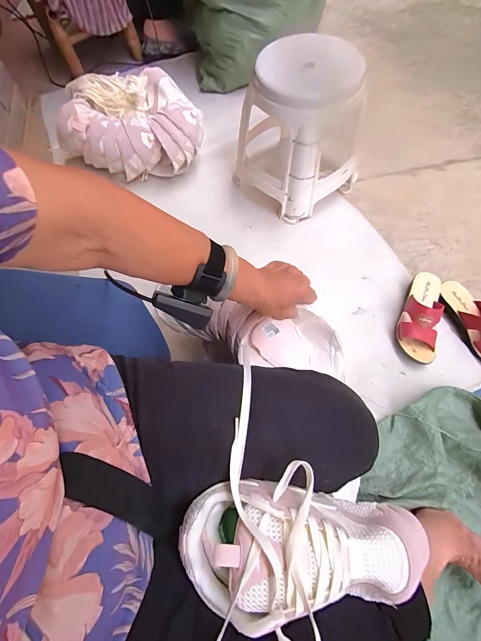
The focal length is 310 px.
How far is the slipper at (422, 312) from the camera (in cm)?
70.7
